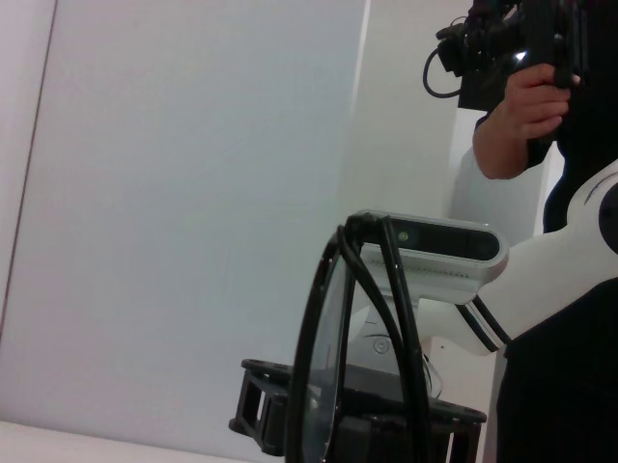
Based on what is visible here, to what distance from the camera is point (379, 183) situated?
184.6 cm

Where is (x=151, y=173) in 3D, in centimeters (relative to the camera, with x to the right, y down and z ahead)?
(-19.2, -7.7, 74.7)

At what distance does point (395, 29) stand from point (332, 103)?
1.254 metres

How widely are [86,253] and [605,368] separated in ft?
2.386

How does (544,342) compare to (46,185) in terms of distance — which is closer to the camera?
(46,185)

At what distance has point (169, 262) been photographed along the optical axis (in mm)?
738

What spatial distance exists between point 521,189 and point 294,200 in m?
1.989

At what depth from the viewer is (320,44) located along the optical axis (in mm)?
755

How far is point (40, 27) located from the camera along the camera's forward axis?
736 millimetres

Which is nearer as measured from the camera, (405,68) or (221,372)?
(221,372)

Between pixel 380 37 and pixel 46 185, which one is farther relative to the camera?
pixel 380 37

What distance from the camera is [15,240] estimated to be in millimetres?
744

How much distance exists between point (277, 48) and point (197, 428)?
19.17 inches

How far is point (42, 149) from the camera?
2.462 ft

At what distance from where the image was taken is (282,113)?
0.749m

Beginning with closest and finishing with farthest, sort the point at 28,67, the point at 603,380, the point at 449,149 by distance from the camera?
the point at 28,67, the point at 603,380, the point at 449,149

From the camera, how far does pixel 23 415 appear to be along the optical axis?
733 millimetres

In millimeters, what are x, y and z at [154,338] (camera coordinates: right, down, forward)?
(-184, 129, 733)

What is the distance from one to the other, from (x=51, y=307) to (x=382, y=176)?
1.274 metres

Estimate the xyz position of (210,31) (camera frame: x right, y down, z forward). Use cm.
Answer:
(-11.7, -26.0, 75.8)

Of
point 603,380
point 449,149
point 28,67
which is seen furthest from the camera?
point 449,149

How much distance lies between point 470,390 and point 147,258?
1308 mm

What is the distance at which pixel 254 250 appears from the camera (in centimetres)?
73.7
